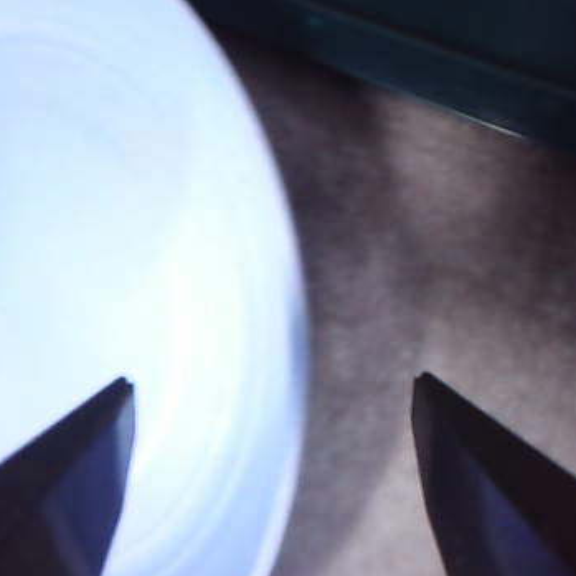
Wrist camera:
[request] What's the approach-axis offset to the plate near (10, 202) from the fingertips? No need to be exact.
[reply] around 3 in
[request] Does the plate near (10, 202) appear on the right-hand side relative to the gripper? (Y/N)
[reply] N
